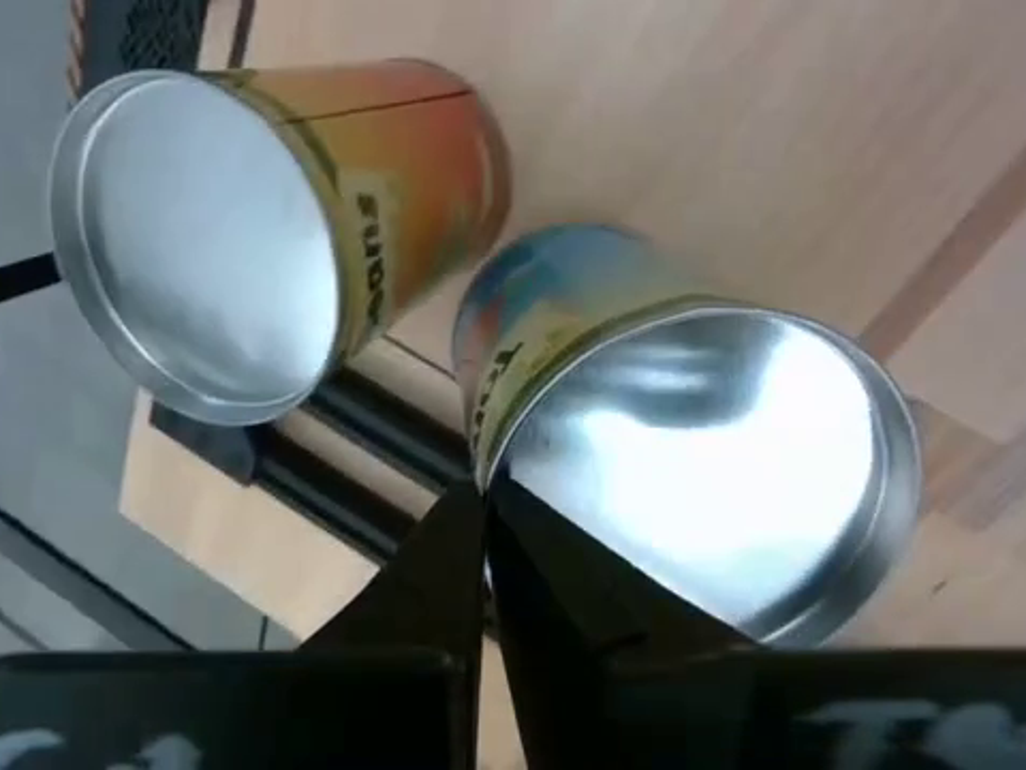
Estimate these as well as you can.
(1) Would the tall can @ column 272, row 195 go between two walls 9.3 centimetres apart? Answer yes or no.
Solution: Yes.
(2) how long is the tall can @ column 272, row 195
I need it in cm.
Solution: 11 centimetres.
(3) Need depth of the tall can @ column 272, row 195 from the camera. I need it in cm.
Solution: 12 centimetres.
